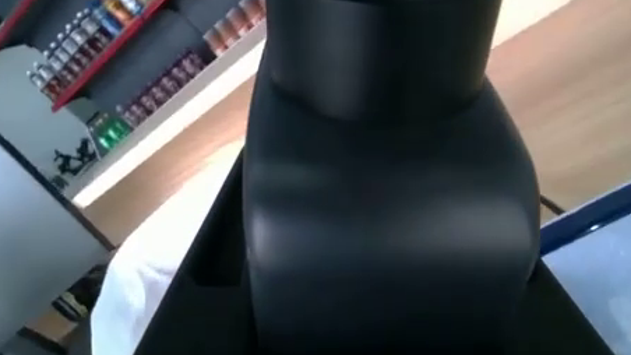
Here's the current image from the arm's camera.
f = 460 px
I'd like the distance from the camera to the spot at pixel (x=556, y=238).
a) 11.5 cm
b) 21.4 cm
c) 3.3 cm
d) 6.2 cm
b
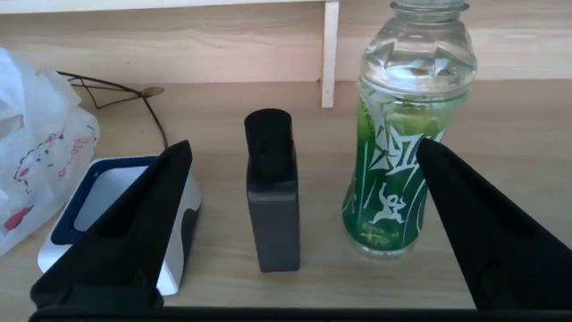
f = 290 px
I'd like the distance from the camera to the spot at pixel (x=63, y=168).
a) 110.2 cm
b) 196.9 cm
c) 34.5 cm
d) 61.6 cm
c
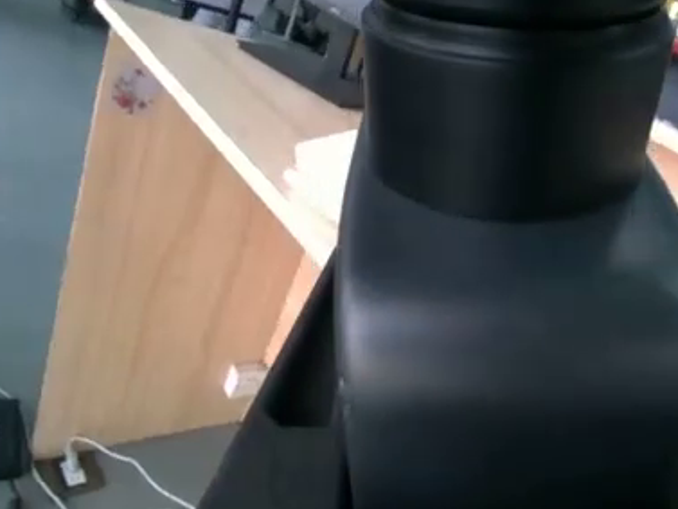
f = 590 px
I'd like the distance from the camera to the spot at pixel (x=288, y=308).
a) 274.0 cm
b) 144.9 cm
b
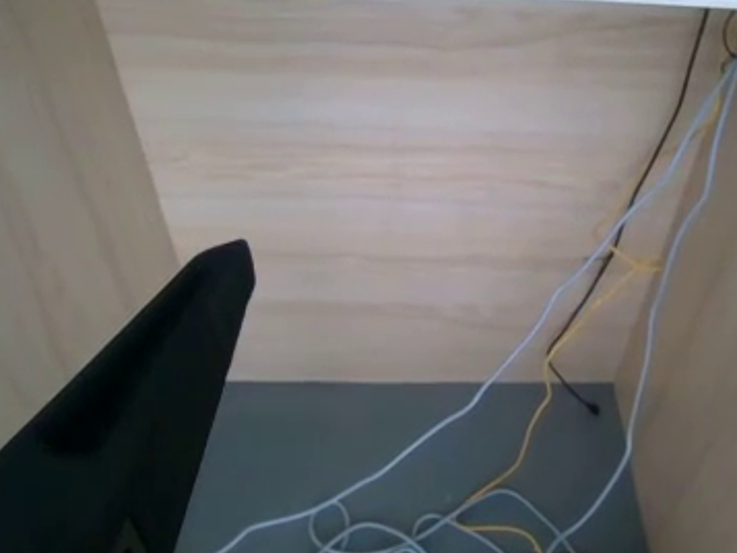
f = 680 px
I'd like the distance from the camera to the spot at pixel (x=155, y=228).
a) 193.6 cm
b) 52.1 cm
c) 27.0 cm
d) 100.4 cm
d
